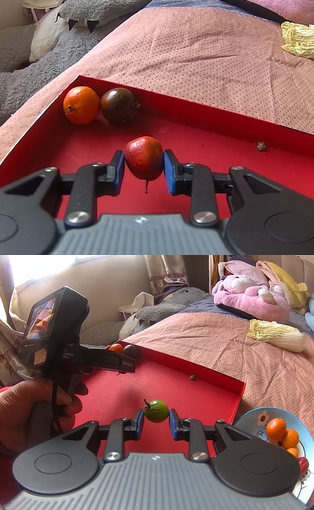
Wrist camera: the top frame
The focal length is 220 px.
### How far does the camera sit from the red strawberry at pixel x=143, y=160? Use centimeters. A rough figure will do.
14 cm

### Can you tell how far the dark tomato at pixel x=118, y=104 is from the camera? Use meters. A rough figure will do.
0.21 m

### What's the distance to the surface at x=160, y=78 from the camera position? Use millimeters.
286 mm

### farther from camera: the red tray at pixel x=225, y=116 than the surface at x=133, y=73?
Nope

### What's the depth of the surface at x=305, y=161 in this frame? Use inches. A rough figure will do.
8 in

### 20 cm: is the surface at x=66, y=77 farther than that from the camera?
Yep

